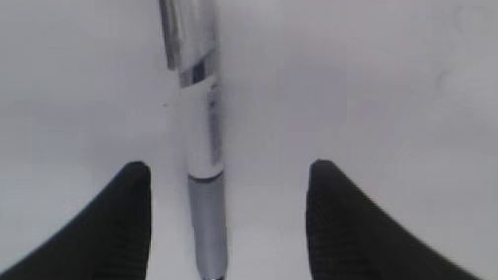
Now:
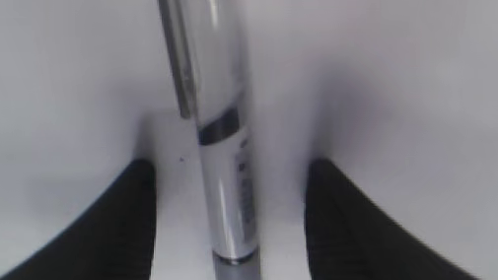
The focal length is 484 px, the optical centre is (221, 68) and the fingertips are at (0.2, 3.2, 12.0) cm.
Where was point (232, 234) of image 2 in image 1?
[202, 158]
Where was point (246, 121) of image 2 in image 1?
[217, 71]
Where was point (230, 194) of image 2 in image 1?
[201, 125]
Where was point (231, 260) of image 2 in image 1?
[200, 180]
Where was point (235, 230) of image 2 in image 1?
[204, 155]
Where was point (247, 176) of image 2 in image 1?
[215, 112]
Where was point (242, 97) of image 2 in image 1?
[213, 52]
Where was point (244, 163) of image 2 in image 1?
[214, 101]
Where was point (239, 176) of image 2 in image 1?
[209, 112]
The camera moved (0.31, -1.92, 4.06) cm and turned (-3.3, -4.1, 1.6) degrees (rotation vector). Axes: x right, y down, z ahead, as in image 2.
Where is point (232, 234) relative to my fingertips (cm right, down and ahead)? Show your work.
Match in image 1: (202, 158)
Lens distortion: small
Without the rotation = (202, 158) rotated by (3.3, 4.1, -1.6) degrees = (239, 129)
Disparity in y = 129 - 234 = -105 px
Pixels from centre = 129 - 68 = 61 px
Depth = (focal length * move down - pixels from centre * move ahead) / disparity = (484 * (-1.92) - 61 * 4.06) / (-105) = (-929.28 - 247.66) / (-105) = -1176.94 / (-105) = 11.2 cm
Right of the camera = (x - centre x) * depth / focal length = (232 - 221) * 11.2 / 484 = 0.3 cm
Down from the camera = (y - centre y) * depth / focal length = (234 - 68) * 11.2 / 484 = 3.8 cm
From the fingertips = (right, down, depth) - fingertips = (0.3, 3.8, 11.2) - (0.2, 3.2, 12.0) = (0.1, 0.6, -0.8) cm
If I closed now, would that point be between the fingertips? yes
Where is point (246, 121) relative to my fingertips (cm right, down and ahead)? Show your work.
Match in image 1: (217, 71)
Lens distortion: small
Without the rotation = (217, 71) rotated by (3.3, 4.1, -1.6) degrees = (251, 43)
Disparity in y = 43 - 121 = -78 px
Pixels from centre = 43 - 68 = -25 px
Depth = (focal length * move down - pixels from centre * move ahead) / disparity = (484 * (-1.92) - (-25) * 4.06) / (-78) = (-929.28 - (-101.5)) / (-78) = -827.78 / (-78) = 10.6 cm
Right of the camera = (x - centre x) * depth / focal length = (246 - 221) * 10.6 / 484 = 0.5 cm
Down from the camera = (y - centre y) * depth / focal length = (121 - 68) * 10.6 / 484 = 1.2 cm
From the fingertips = (right, down, depth) - fingertips = (0.5, 1.2, 10.6) - (0.2, 3.2, 12.0) = (0.3, -2.0, -1.4) cm
If I closed now, would that point be between the fingertips? no
